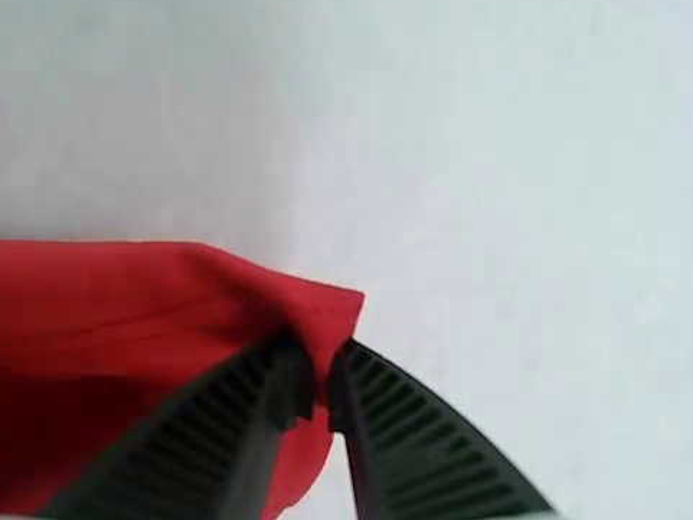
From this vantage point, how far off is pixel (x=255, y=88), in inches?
About 6.9 in
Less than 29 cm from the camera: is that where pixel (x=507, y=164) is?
Yes
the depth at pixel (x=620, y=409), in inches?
About 7.6 in
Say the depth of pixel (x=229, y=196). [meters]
About 0.179 m
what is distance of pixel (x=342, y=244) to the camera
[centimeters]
About 18.3 cm
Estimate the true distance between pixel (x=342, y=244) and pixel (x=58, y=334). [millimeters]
About 76 mm
